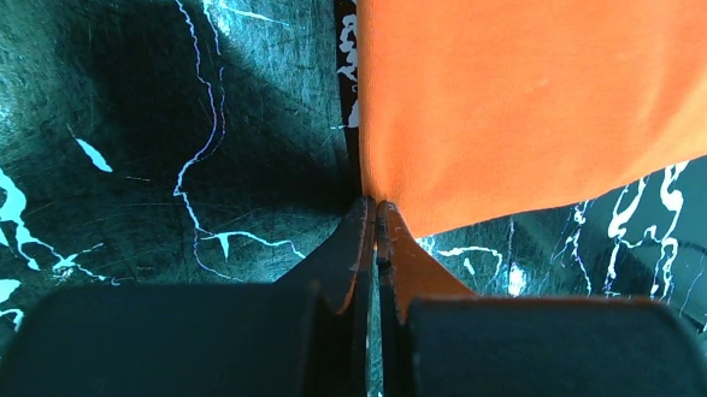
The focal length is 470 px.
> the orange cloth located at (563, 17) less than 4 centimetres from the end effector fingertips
nope
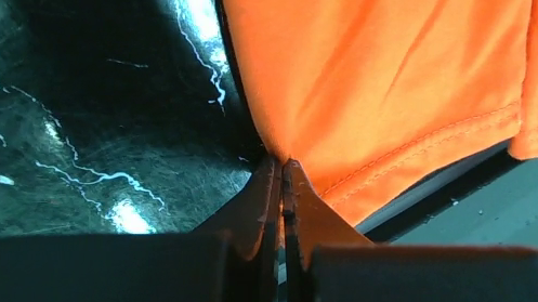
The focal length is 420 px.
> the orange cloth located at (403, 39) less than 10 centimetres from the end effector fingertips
yep
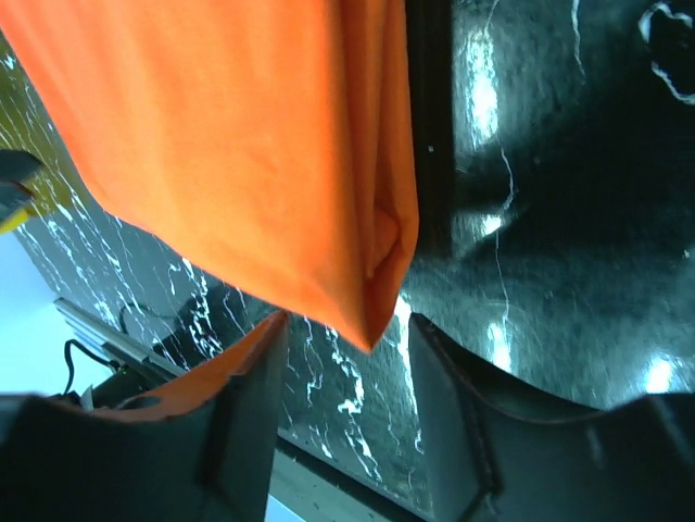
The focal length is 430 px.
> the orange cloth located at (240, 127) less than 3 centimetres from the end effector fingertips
nope
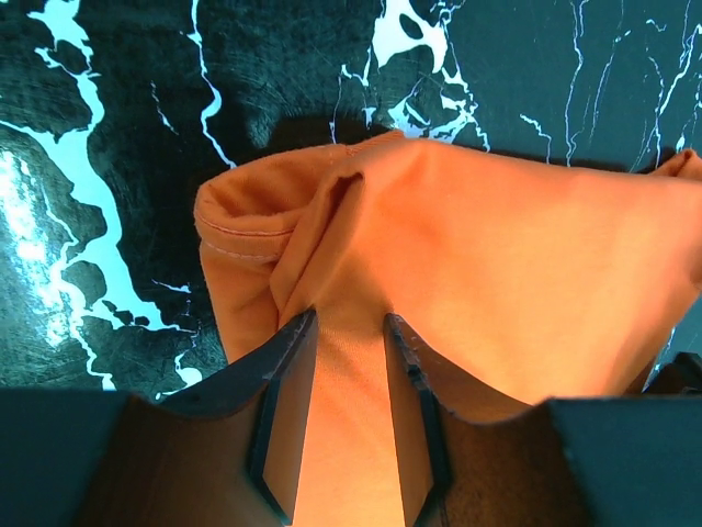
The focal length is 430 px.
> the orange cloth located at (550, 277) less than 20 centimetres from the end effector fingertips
yep
